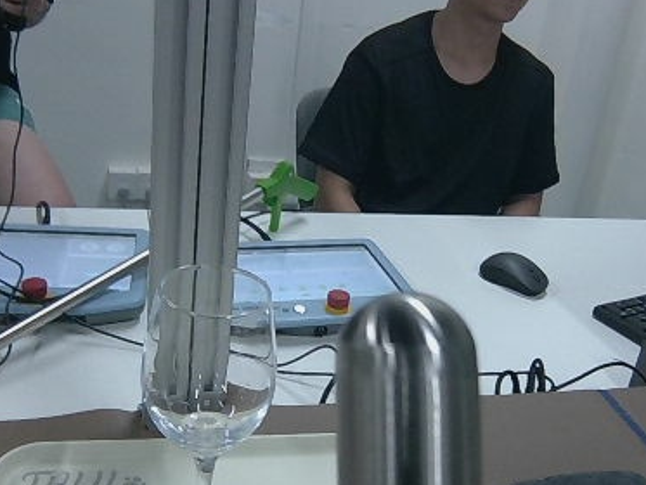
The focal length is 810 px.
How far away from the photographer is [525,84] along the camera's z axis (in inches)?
63.62

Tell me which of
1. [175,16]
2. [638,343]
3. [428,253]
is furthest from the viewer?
[428,253]

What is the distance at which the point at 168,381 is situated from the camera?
0.436 metres

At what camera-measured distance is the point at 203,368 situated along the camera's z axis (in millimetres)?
432

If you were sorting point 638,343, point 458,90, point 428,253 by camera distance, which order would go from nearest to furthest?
point 638,343 < point 428,253 < point 458,90

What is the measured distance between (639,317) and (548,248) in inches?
10.56

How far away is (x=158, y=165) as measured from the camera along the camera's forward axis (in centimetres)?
54.8

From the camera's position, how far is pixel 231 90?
1.757ft

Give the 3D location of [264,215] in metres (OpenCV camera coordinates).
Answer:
(-0.098, -0.044, 1.354)

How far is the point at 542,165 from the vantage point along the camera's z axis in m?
1.689

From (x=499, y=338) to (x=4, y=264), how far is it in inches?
25.37

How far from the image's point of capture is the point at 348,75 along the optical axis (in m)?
1.582

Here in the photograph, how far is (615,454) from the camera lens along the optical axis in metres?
0.673

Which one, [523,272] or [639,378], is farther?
[523,272]

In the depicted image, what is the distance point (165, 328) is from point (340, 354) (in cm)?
33.2

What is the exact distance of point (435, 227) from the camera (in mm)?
1389

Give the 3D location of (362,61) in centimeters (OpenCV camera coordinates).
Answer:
(7.7, -34.6, 156.7)

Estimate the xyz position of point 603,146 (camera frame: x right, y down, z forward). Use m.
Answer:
(0.891, -0.305, 2.547)

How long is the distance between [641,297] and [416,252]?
0.349 meters

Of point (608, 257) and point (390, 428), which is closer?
point (390, 428)

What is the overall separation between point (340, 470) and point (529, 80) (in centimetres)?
160.3

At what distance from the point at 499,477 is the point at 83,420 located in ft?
1.087

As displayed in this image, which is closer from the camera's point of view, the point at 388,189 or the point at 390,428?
the point at 390,428
